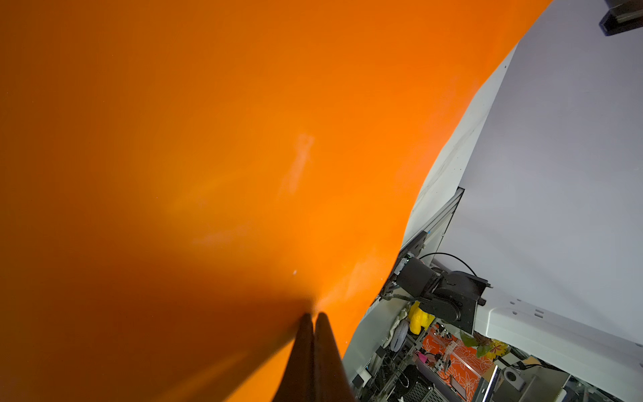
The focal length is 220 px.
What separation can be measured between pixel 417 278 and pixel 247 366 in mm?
425

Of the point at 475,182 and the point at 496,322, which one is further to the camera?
the point at 475,182

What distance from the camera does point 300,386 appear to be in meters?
0.061

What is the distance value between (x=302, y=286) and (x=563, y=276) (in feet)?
2.443

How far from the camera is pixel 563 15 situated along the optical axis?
0.371m

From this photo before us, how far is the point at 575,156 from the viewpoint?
0.434 m

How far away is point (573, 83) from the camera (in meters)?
0.396

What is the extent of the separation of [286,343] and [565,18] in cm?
60.5

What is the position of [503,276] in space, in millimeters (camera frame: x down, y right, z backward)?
(205, 529, -637)

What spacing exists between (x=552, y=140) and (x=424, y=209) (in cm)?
28.4

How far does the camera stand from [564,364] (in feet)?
0.924

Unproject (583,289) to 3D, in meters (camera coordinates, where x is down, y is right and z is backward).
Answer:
(0.190, 0.601, -0.507)

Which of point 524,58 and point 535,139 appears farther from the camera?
point 535,139

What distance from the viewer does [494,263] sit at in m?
0.644

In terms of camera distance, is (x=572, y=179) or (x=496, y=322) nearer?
(x=496, y=322)

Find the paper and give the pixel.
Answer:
(208,139)

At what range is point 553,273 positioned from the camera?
1.771 ft

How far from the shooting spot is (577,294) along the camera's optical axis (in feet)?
1.701
